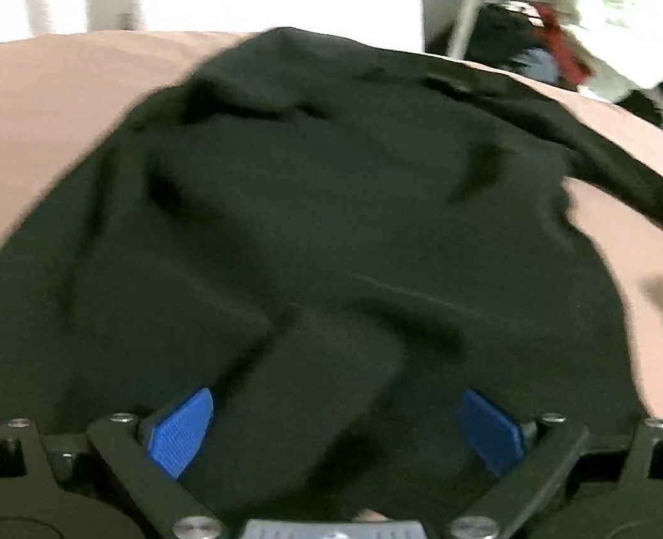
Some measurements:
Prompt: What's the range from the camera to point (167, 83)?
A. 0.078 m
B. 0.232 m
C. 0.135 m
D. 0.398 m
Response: D

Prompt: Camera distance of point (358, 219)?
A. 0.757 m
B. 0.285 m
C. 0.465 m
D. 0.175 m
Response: B

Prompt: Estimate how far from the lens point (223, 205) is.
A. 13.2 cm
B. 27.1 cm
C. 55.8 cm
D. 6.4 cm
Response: B

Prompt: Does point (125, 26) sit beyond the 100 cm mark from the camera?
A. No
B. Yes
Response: A

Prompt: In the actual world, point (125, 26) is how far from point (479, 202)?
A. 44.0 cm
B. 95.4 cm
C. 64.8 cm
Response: C

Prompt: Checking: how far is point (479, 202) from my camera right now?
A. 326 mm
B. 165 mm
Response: A

